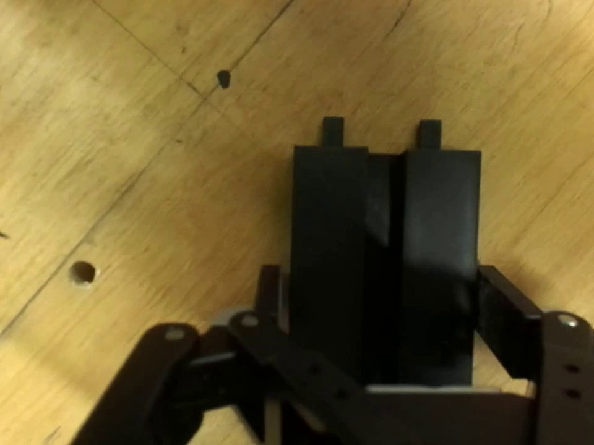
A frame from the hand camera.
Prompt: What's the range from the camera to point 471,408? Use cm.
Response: 9.1 cm

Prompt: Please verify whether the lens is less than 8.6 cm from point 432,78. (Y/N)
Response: N

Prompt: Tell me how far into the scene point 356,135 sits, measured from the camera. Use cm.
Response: 17.0 cm

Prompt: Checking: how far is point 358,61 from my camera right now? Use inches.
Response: 6.7 in

